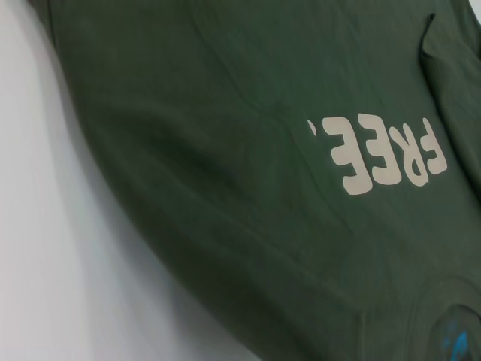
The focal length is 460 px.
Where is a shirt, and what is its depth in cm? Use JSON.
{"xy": [226, 150], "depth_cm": 22.4}
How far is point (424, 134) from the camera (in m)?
0.37
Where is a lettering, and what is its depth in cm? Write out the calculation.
Location: (390, 153)
Opposite edges: (371, 115), (389, 184)
Apparent span = sqrt((389 - 371)^2 + (184 - 115)^2) = 71 px
Actual span ≈ 5.2 cm
Depth = focal length * actual span / apparent span = 460 * 5.2 / 71 = 33.7 cm
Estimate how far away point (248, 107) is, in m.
0.25
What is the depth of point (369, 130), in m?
0.32
